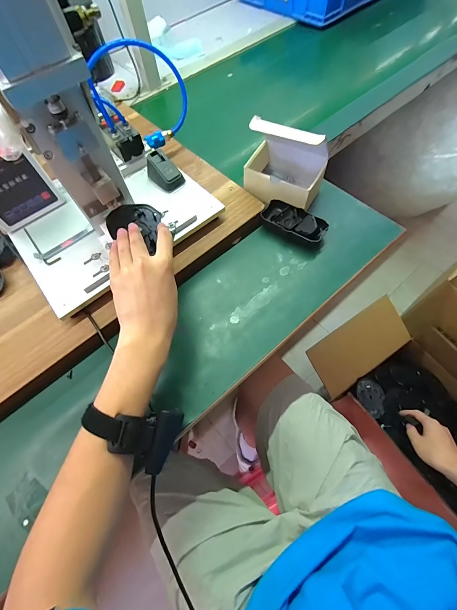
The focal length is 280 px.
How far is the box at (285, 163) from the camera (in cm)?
48.3
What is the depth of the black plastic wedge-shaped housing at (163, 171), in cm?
49.1
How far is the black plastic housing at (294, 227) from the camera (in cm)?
48.3
